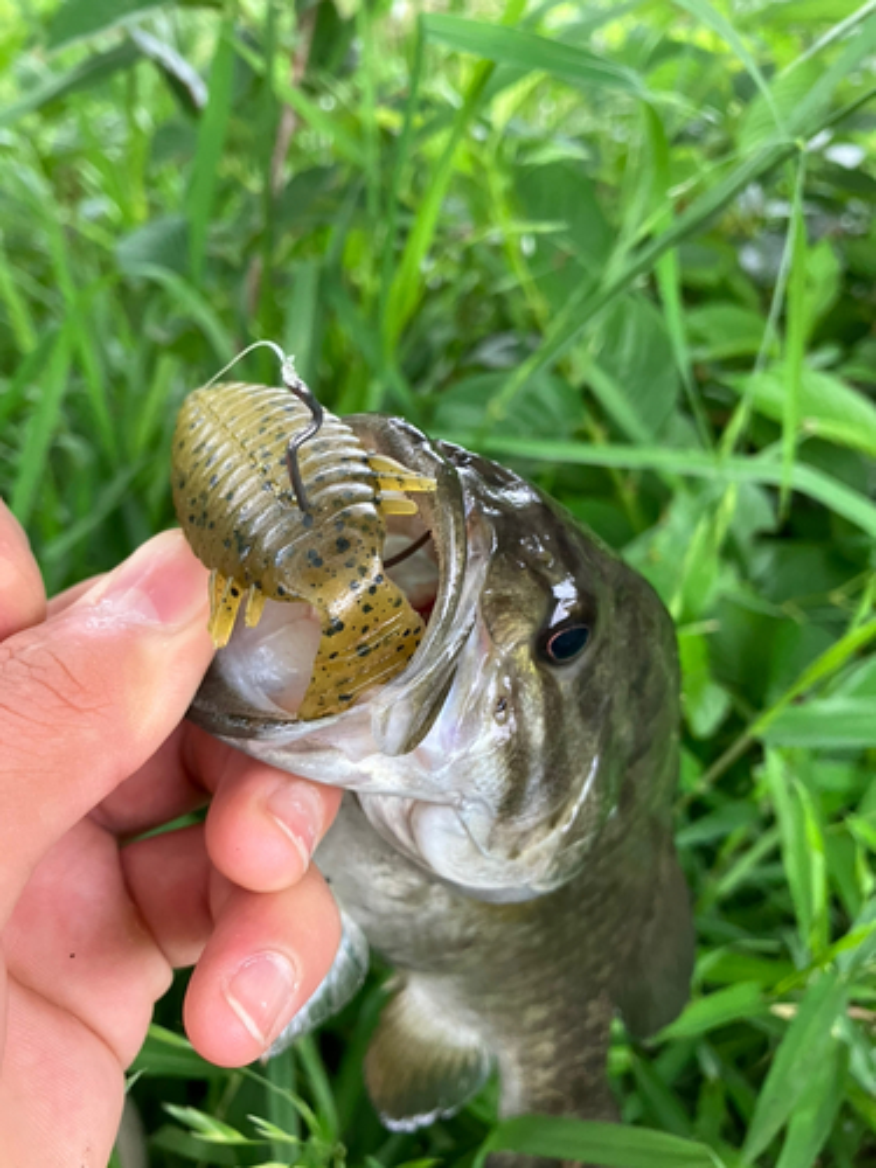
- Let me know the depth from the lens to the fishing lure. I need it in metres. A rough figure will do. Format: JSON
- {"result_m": 0.18}
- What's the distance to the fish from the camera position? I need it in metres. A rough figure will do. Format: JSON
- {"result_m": 0.22}
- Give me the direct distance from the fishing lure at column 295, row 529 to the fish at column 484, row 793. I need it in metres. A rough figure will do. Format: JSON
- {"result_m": 0.07}
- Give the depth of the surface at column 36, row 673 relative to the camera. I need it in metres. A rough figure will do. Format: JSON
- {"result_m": 0.20}
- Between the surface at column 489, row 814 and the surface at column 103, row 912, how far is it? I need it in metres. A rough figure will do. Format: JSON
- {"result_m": 0.10}
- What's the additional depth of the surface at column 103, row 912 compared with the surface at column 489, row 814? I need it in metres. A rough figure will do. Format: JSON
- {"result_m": 0.04}
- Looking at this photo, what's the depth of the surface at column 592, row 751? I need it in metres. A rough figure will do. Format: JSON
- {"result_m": 0.24}
